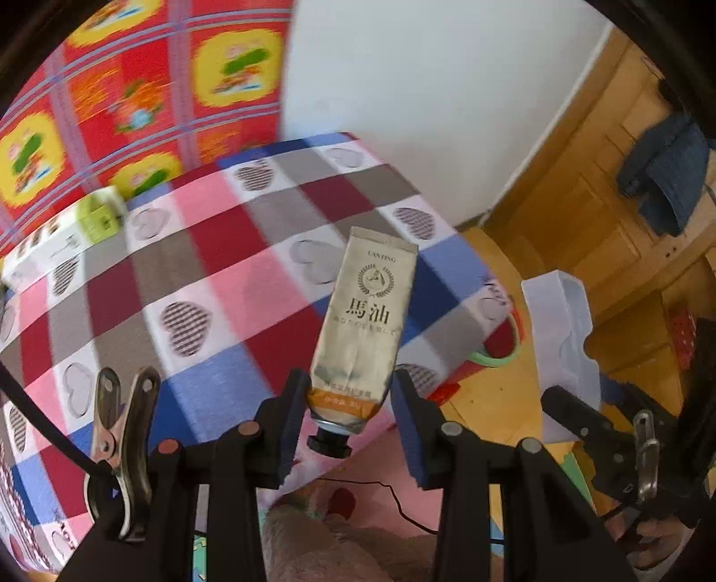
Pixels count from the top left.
which one is more distant the beige cream tube @ (364, 322) or the checked heart-pattern cloth @ (215, 277)
A. the beige cream tube
B. the checked heart-pattern cloth
B. the checked heart-pattern cloth
what's the real distance the beige cream tube @ (364, 322) to the checked heart-pattern cloth @ (215, 277)
A. 19.3 cm
B. 31.0 cm
A. 19.3 cm
Give me the depth of the surface at (126, 237).
A. 24.5 cm
B. 47.9 cm
A. 24.5 cm
Which has more distance from the camera: the surface at (300, 163) or the bin @ (501, 349)?
A. the surface at (300, 163)
B. the bin @ (501, 349)
B. the bin @ (501, 349)
How far does the surface at (212, 364) lie from the point of view of this shot?
A. 30.8 cm
B. 21.2 cm
B. 21.2 cm
Measure the surface at (238, 113) to the surface at (276, 324), straight line.
A. 10.2 cm
B. 17.2 cm
C. 29.1 cm
D. 49.2 cm
C. 29.1 cm
